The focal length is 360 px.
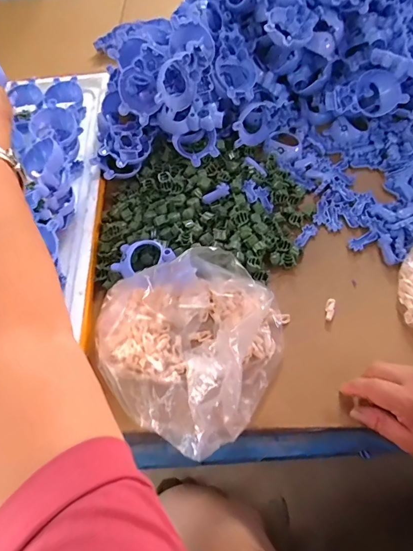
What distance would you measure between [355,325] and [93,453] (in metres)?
0.336

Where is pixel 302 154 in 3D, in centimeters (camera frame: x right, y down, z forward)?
(14.2, -18.0, 53.0)

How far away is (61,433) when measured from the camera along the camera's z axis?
183mm

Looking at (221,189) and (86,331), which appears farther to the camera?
(221,189)

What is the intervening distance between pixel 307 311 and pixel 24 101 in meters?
0.536

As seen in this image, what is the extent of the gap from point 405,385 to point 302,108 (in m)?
0.439

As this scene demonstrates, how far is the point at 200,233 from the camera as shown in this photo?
459 mm

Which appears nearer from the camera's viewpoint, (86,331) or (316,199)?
(86,331)

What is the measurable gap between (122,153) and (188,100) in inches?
4.66

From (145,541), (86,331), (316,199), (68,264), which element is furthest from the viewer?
(316,199)

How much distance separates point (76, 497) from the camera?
144mm

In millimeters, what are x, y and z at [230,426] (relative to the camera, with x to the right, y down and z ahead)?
(23, 141, 333)

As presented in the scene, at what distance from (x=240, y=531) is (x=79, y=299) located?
294mm

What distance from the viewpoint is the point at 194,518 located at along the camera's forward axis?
336 millimetres

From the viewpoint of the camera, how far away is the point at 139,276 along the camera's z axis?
1.371 ft

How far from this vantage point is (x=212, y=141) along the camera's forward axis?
499 mm

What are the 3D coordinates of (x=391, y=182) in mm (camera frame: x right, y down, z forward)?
(254, -128, 488)

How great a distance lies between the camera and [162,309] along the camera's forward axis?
1.378ft

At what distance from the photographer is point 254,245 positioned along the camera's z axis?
0.438 metres

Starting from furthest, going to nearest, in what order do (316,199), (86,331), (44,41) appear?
(44,41)
(316,199)
(86,331)

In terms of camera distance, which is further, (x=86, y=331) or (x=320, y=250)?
(x=320, y=250)

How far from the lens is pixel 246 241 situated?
44.2cm

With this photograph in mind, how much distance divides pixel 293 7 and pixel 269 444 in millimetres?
544
